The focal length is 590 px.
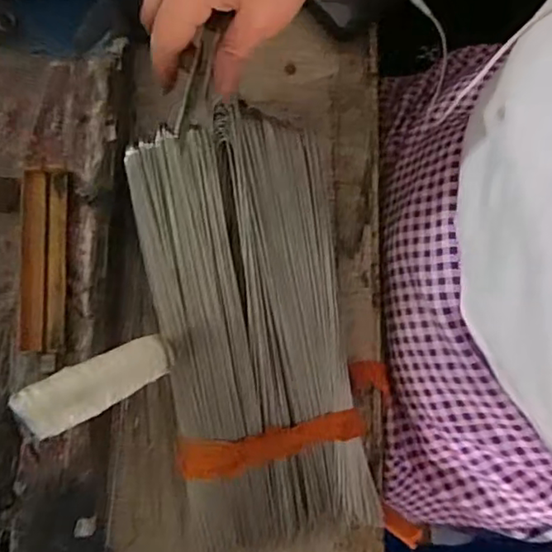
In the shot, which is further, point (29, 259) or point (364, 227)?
point (364, 227)

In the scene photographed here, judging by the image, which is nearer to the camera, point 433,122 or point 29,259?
point 29,259

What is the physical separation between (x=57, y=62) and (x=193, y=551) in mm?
338

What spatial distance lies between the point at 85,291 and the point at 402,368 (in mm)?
217

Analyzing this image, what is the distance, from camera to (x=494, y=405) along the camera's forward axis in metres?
0.363

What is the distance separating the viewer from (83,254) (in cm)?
36.9

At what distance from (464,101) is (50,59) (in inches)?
11.37

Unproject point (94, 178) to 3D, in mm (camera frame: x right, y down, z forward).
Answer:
(-119, -64, 380)

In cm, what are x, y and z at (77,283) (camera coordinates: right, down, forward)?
(-12.6, 0.4, 36.7)

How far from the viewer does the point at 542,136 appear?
0.799 ft

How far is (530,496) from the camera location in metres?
0.384

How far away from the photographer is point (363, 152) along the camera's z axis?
43.3cm

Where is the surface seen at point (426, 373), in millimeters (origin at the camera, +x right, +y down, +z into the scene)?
(98, 64, 387)

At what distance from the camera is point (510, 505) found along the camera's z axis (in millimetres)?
395

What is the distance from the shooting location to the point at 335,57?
44.5 centimetres

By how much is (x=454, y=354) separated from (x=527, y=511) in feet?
0.397

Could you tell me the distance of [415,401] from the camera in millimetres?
402

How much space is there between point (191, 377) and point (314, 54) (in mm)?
259

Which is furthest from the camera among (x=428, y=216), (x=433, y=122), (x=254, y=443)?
(x=433, y=122)

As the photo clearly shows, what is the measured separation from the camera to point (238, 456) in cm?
34.5

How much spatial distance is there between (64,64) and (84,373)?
0.225 meters

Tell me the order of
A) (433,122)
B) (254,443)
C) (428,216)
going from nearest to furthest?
(254,443) → (428,216) → (433,122)
